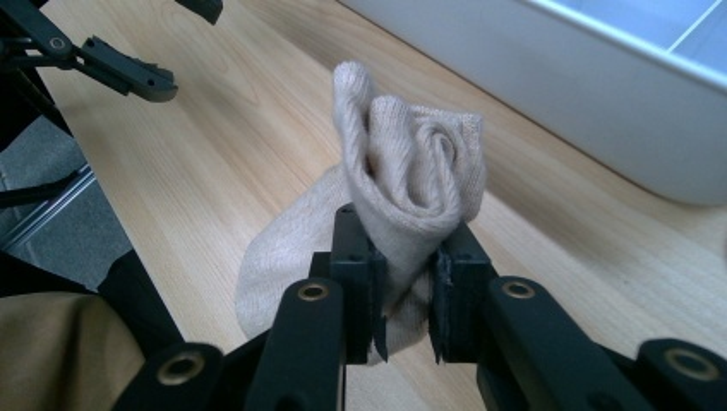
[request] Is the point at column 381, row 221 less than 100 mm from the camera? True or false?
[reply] true
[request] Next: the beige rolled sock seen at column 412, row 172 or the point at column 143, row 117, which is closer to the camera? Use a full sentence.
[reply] From the camera's viewpoint, the closer of the beige rolled sock seen at column 412, row 172 and the point at column 143, row 117 is the beige rolled sock seen at column 412, row 172.
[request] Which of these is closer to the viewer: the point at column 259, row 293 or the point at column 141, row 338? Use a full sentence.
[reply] Looking at the point at column 259, row 293 and the point at column 141, row 338, what sits nearer the lens is the point at column 259, row 293.
